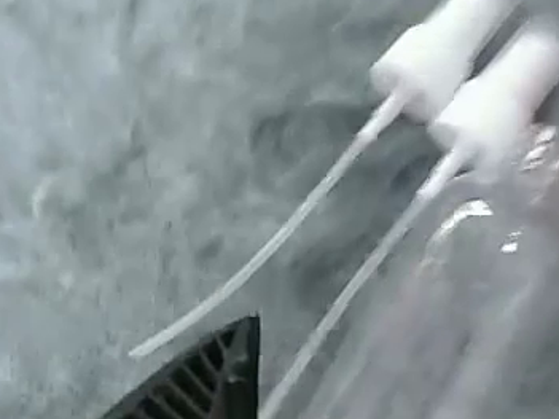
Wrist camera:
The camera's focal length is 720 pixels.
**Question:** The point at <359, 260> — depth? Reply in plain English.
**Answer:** Measured from the camera, the point at <359, 260> is 200 millimeters away.

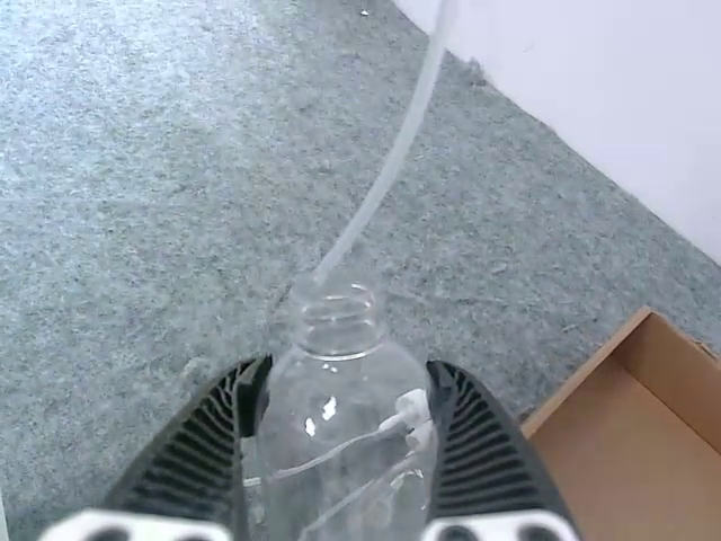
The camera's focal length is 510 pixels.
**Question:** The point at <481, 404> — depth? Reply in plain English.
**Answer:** Measured from the camera, the point at <481, 404> is 107 millimeters away.

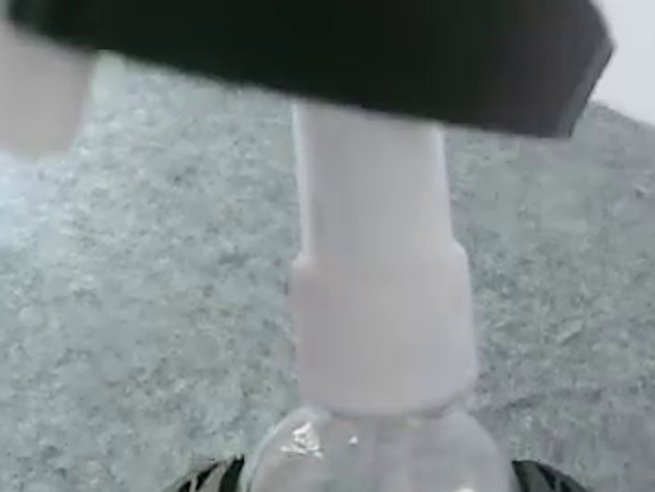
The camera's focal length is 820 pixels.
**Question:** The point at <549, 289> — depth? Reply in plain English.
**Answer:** Measured from the camera, the point at <549, 289> is 393 millimeters away.

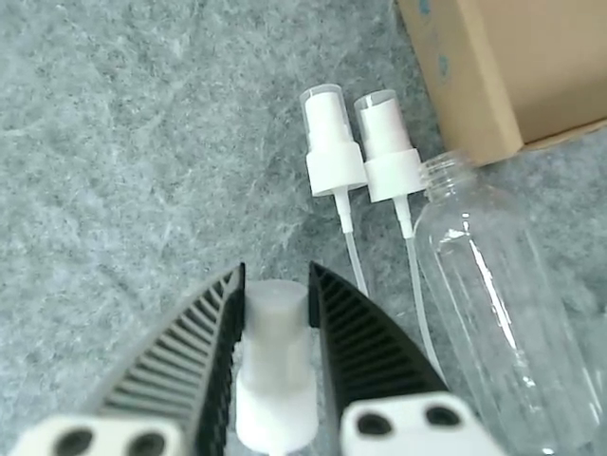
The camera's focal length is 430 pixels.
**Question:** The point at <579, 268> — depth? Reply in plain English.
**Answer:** Measured from the camera, the point at <579, 268> is 170 millimeters away.

